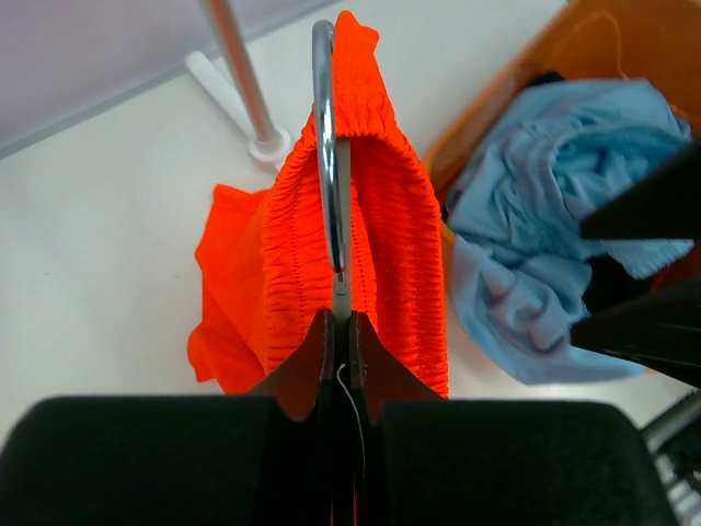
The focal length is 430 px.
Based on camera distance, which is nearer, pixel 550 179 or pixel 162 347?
pixel 550 179

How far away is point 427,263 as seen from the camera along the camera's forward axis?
0.646ft

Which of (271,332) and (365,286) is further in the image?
(365,286)

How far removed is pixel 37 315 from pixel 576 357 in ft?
1.89

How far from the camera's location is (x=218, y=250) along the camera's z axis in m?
0.51

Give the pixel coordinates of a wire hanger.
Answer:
(325, 164)

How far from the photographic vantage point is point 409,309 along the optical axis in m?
0.20

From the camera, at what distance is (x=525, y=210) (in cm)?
42.0

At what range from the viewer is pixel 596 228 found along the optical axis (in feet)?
0.82

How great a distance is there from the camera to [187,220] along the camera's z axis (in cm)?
54.0

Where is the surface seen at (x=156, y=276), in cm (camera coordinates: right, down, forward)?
(-23.9, 1.2, 51.9)

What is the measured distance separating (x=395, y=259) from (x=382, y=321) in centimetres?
3.3

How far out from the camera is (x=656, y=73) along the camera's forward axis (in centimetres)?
50.4

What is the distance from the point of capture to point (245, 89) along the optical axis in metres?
0.43

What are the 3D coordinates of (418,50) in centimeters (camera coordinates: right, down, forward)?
(9.8, -31.6, 62.0)

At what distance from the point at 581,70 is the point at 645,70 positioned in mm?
72

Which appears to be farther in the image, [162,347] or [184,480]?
[162,347]

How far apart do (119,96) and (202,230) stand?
0.803ft
